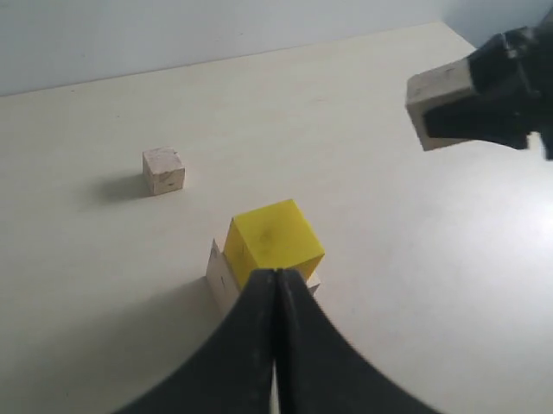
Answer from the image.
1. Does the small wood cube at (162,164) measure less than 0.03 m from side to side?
no
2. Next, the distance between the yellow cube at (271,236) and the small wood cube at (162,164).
About 0.209 m, straight-line.
